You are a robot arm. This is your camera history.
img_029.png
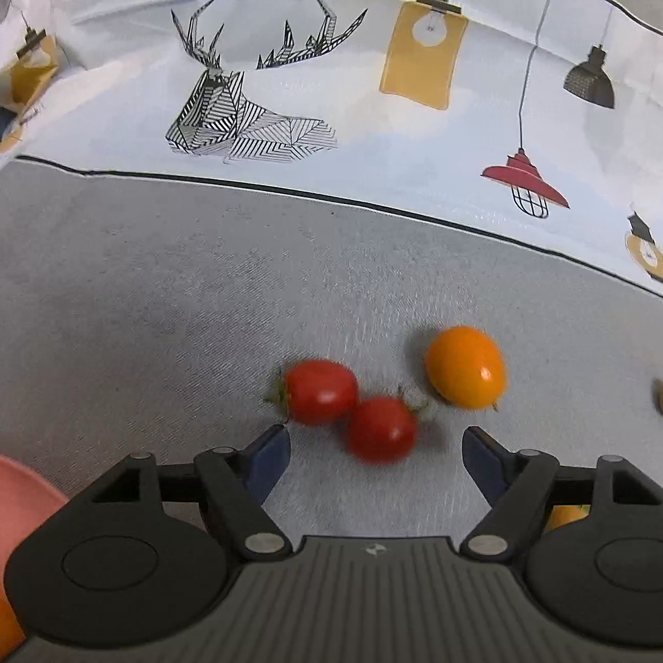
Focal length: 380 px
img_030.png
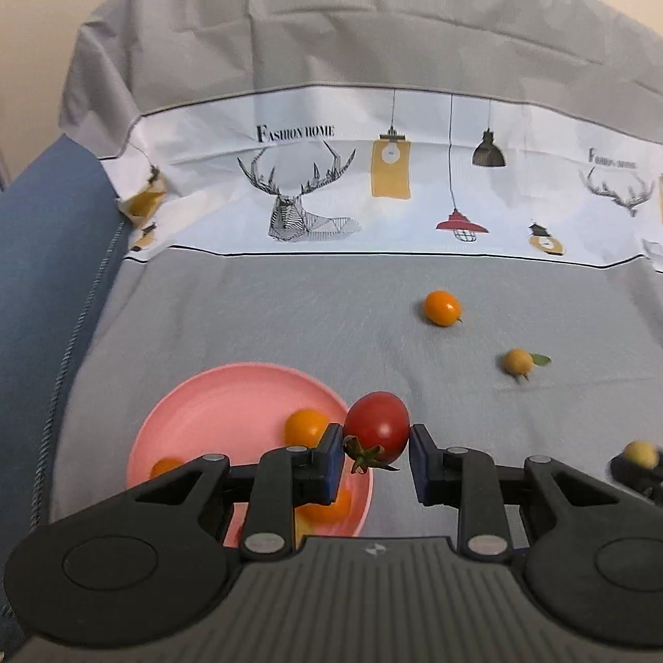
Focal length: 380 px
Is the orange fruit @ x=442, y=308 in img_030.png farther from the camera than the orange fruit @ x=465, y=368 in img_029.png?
Yes
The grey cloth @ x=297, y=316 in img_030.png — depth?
~40.2 centimetres
